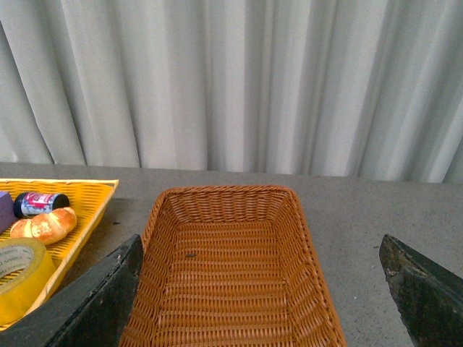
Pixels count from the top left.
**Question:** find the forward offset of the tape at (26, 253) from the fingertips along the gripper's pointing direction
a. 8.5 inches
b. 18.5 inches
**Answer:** a

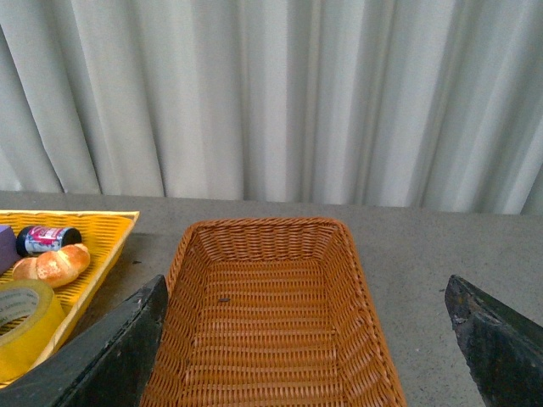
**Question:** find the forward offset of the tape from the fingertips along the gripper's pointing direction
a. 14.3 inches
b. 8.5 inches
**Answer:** b

